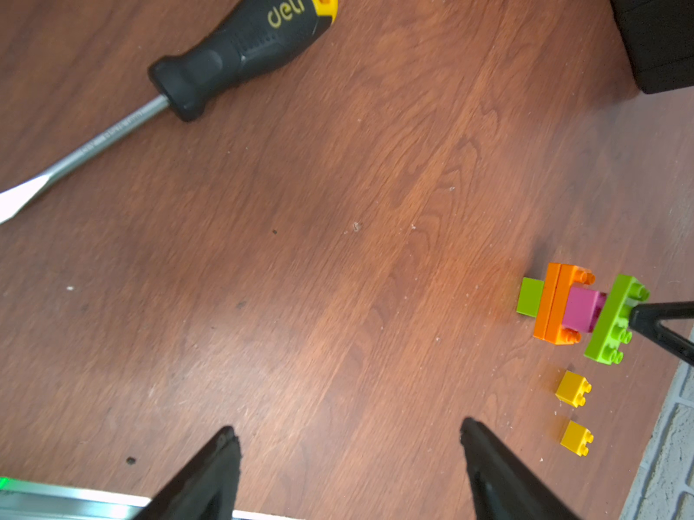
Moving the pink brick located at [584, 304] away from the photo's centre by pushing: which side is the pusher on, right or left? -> left
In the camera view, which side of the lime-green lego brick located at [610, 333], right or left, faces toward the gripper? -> left
